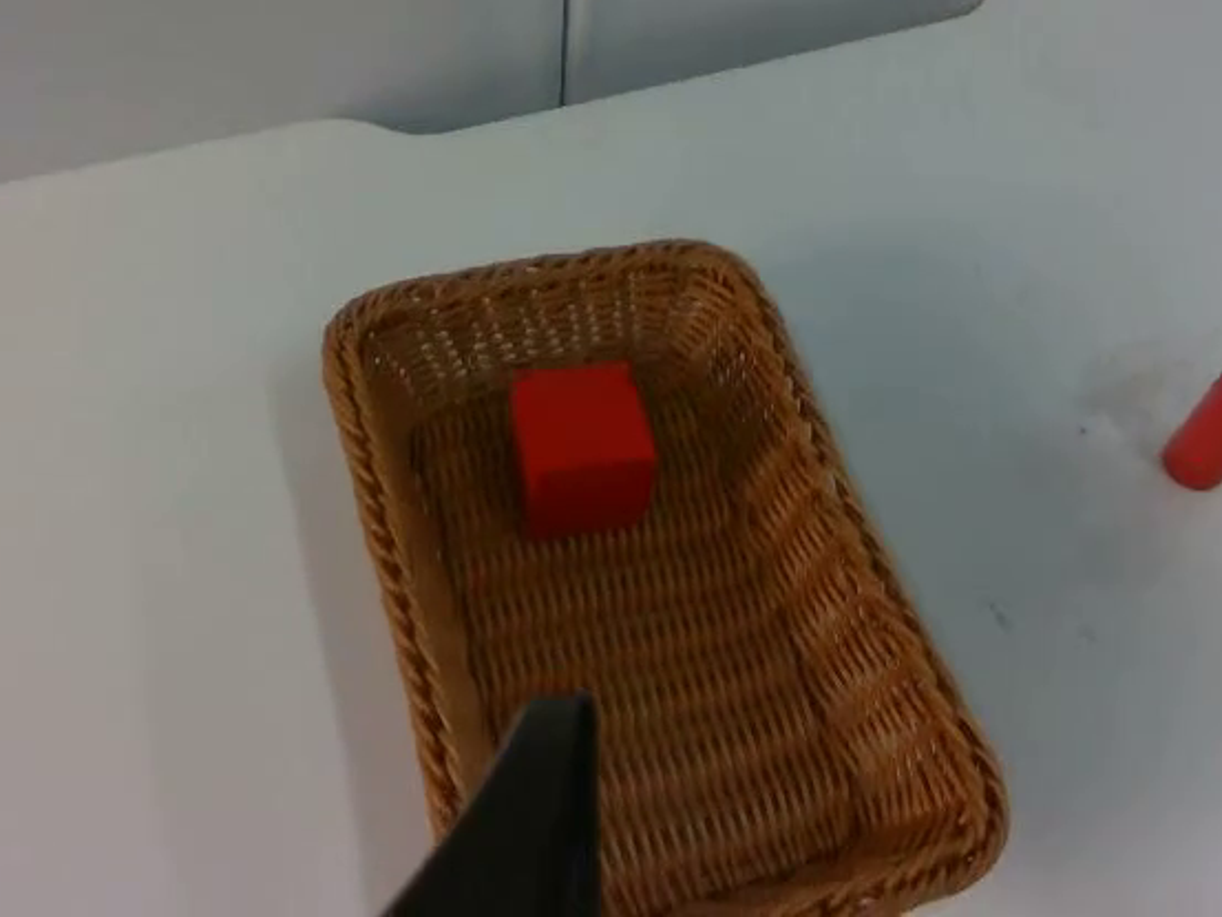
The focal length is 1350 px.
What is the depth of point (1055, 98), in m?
0.773
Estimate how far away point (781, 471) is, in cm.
55.2
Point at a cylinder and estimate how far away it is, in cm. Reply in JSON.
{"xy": [1220, 427], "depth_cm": 58.3}
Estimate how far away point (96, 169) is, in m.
0.683
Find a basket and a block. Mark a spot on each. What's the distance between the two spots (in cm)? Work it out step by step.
Basket: pixel (900, 677), depth ≈ 49.3 cm
Block: pixel (582, 445), depth ≈ 52.0 cm
Offset in the image plane ≈ 14.3 cm
Depth offset = 52.0 - 49.3 = 2.7 cm
Distance = sqrt(offset in the image plane^2 + depth offset^2) = sqrt(14.3^2 + 2.7^2) = 14.6 cm
